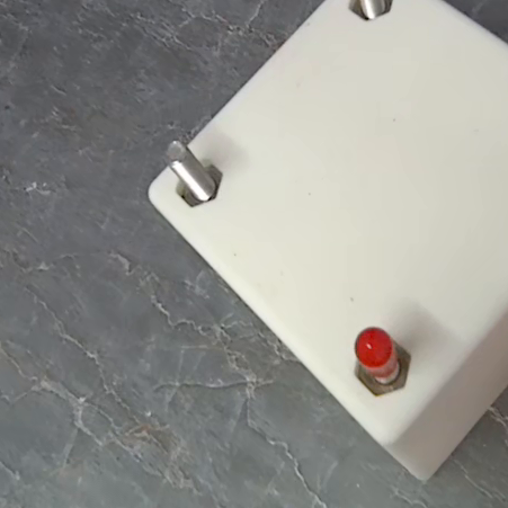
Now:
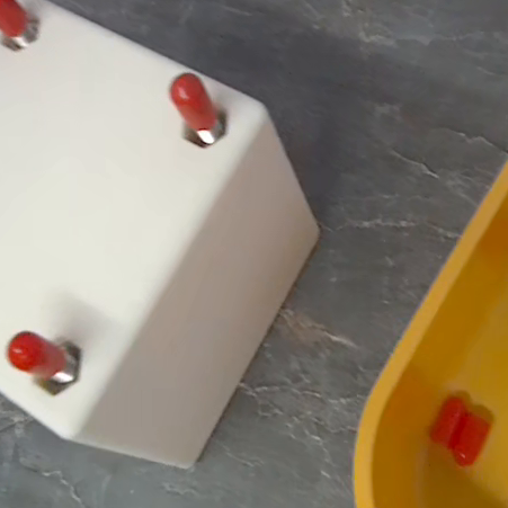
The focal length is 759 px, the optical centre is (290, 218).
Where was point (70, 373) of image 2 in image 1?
[392, 376]
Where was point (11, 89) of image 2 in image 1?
[358, 60]
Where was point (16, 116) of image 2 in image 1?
[359, 89]
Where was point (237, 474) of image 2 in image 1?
[473, 502]
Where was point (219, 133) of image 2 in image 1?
out of view
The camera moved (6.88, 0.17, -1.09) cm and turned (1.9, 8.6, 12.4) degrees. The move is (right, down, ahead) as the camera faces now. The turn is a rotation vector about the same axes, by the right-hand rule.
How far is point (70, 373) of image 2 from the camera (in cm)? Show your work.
Same point in image 1: (392, 376)
Lens distortion: small, but non-square pixels can throw off triangulation
Depth ≈ 21.2 cm
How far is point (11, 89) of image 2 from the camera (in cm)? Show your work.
Same point in image 1: (358, 60)
Lens distortion: small, but non-square pixels can throw off triangulation
Depth ≈ 25.3 cm
